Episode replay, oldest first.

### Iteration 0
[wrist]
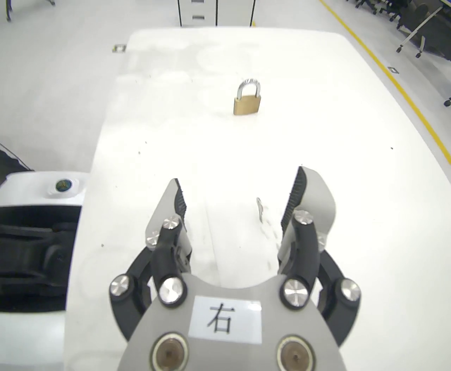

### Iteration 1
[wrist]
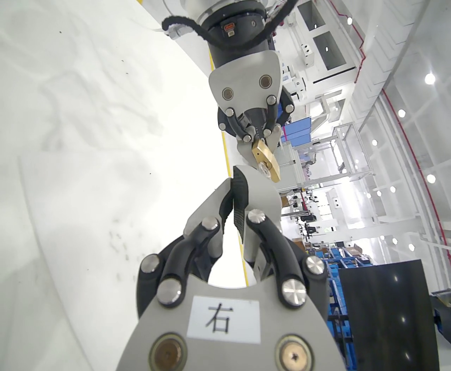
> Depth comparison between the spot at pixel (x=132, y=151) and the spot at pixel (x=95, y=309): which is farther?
The spot at pixel (x=132, y=151).
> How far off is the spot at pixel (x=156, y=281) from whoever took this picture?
Roughly 6.9 cm.
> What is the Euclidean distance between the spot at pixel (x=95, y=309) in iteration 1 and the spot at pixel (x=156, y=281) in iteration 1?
Roughly 18.6 cm.
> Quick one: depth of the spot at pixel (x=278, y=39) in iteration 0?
Roughly 44.1 cm.
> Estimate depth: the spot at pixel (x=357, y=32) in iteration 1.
Roughly 526.9 cm.
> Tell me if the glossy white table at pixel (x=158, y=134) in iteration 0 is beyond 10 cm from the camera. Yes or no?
Yes.
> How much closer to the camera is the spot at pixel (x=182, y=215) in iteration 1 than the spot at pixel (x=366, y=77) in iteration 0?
5.3 cm.
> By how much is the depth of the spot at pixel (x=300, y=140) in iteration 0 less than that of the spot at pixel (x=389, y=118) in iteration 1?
524.2 cm.
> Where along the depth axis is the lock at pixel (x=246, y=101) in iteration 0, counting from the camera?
Roughly 28.2 cm.
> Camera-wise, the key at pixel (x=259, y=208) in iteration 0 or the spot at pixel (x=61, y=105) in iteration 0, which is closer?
The key at pixel (x=259, y=208) in iteration 0.
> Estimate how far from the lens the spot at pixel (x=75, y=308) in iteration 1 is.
Roughly 15.2 cm.
